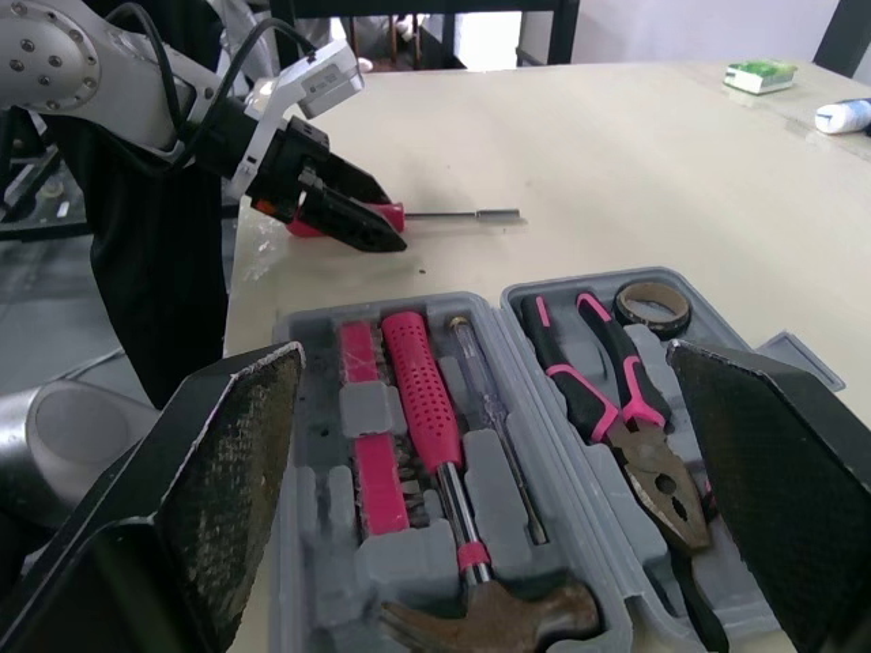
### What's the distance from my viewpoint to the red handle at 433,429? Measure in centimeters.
The camera is 23.6 cm from the red handle at 433,429.

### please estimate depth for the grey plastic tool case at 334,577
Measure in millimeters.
Somewhere near 191 mm.

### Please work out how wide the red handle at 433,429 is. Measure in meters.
Around 0.021 m across.

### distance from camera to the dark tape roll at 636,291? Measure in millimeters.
Approximately 315 mm.

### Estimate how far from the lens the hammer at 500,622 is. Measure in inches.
Depth: 6.9 in.

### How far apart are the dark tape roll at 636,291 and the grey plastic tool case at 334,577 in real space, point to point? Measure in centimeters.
It's about 23.0 cm.

